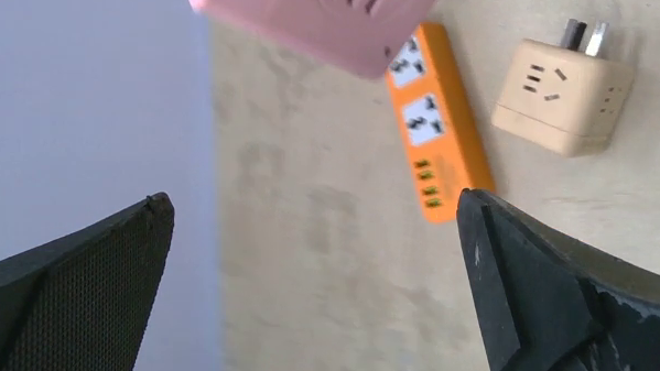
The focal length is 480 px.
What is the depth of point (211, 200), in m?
0.714
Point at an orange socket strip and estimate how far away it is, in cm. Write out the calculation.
Location: (445, 154)
Edge pixels: (401, 132), (471, 111)
Span in the image = √((471 − 401)² + (132 − 111)²) = 73 px
Physical span ≈ 5.7 cm
Depth = focal length × physical span / span in the image = 480 × 5.7 / 73 = 37.5 cm
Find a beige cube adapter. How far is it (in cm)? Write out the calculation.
Location: (565, 89)
Edge pixels: (513, 60), (622, 104)
Span in the image = √((622 − 513)² + (104 − 60)²) = 118 px
Physical span ≈ 6.9 cm
Depth = focal length × physical span / span in the image = 480 × 6.9 / 118 = 28.1 cm
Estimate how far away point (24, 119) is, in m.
0.564
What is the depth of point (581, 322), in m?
0.077
